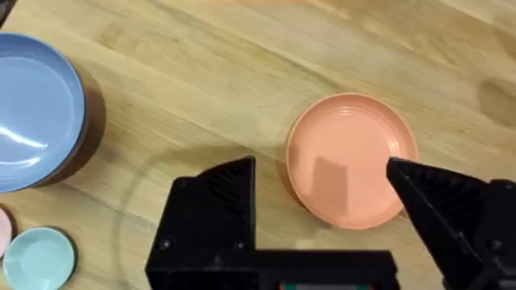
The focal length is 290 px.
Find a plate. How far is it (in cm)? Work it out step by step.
Pixel: (350, 157)
Endpoints: (329, 222), (368, 97)
Span in pixels = √((368 - 329)² + (222 - 97)²) = 131 px
True span ≈ 17.7 cm
Depth = focal length × true span / span in pixels = 290 × 17.7 / 131 = 39.2 cm
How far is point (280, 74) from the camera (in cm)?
40.9
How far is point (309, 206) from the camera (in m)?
0.380
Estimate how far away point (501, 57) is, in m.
0.440
